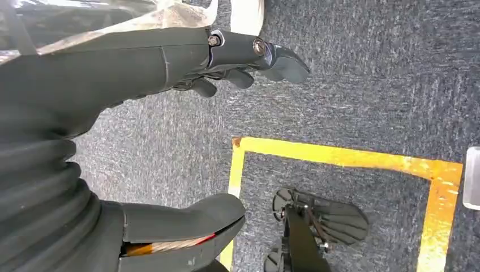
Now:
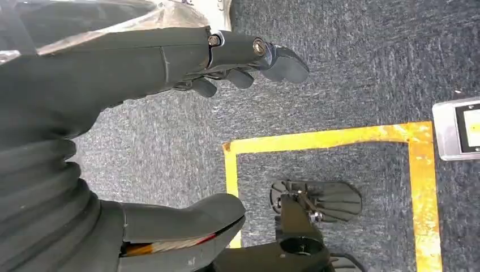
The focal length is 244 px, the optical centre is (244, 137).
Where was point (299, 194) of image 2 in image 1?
[304, 208]
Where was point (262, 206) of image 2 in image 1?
[263, 209]
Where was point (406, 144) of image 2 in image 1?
[428, 182]
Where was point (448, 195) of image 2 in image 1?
[461, 243]
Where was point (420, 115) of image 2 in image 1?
[451, 155]
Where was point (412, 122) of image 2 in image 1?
[441, 160]
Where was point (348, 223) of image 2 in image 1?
[349, 246]
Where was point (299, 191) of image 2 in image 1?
[306, 206]
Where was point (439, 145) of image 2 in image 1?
[465, 191]
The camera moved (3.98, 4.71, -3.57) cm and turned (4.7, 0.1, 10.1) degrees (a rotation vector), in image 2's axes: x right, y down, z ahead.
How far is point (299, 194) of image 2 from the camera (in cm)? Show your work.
Match in image 1: (304, 208)
Lens distortion: small
With the camera's turn undone = (304, 208) rotated by (-4.7, -0.1, -10.1) degrees = (319, 218)
Disparity in y = 218 − 194 = 24 px
Pixels from centre = 218 − 137 = 81 px
Depth = (focal length × move down − pixels from centre × move ahead) / disparity = (244 × 4.71 − 81 × (-3.57)) / 24 = (1149.24 − (-289.17)) / 24 = 1438.41 / 24 = 59.9 cm
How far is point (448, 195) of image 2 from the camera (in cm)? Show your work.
Match in image 1: (461, 243)
Lens distortion: small
With the camera's turn undone = (461, 243) rotated by (-4.7, -0.1, -10.1) degrees = (485, 226)
Disparity in x = 485 − 448 = 37 px
Pixels from centre = 485 − 244 = 241 px
Depth = (focal length × move right − pixels from centre × move ahead) / disparity = (244 × 3.98 − 241 × (-3.57)) / 37 = (971.12 − (-860.37)) / 37 = 1831.49 / 37 = 49.5 cm
